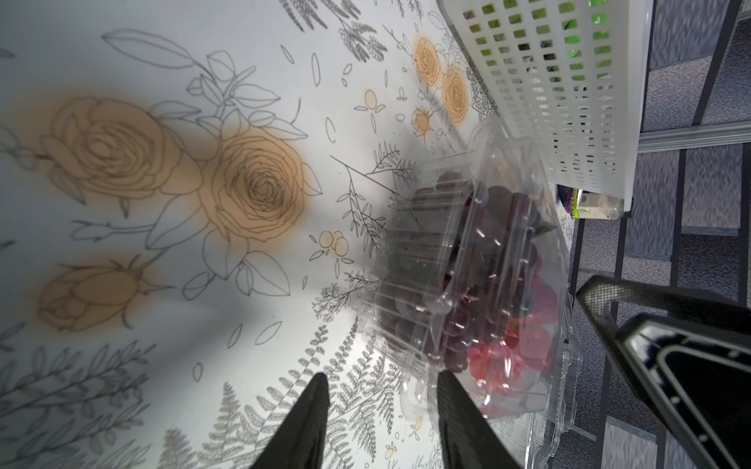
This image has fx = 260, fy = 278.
| TCP centering move for the white perforated plastic basket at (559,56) | right: 11.4 centimetres, up: 10.6 centimetres |
| the white perforated plastic basket depth along approach from the jaw tips | 13.4 centimetres |
